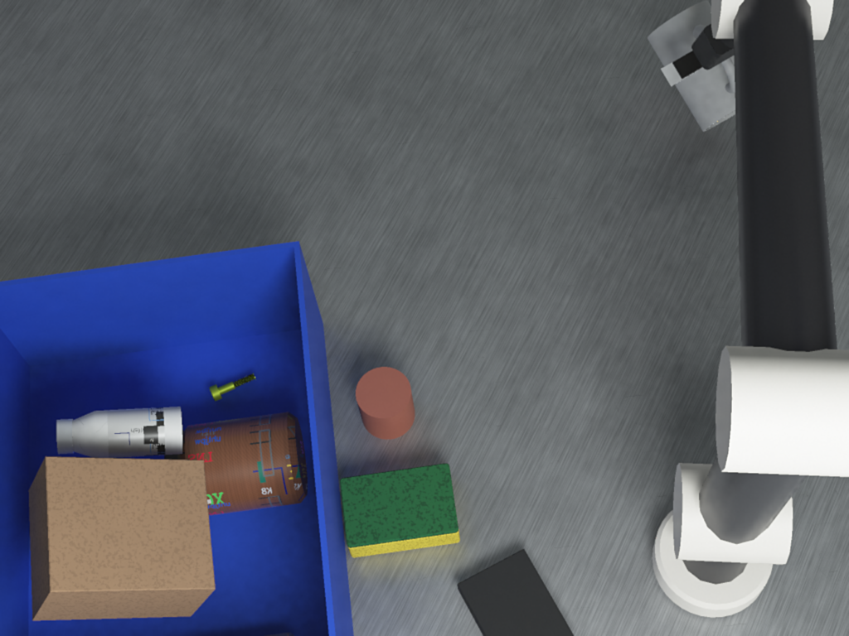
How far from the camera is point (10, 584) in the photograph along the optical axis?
4.084 ft

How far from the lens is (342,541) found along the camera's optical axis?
50.41 inches

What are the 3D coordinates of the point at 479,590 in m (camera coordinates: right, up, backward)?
(0.049, -0.244, -1.251)

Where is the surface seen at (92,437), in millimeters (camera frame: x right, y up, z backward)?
(-288, -104, -1214)

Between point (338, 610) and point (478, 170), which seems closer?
point (338, 610)

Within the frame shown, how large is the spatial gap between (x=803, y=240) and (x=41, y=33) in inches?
38.75

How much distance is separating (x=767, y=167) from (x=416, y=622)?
53.7cm

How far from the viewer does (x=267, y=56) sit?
1.547 meters

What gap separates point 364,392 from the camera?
4.280 feet

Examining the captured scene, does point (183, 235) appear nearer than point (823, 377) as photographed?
No

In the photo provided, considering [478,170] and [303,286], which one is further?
[478,170]

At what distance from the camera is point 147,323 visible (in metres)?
1.343

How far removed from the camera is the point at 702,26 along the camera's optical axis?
1.355 metres

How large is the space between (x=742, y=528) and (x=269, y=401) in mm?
501

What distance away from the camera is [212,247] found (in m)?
1.446

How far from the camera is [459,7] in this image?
1.560 meters

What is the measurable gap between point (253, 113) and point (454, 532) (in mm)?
531
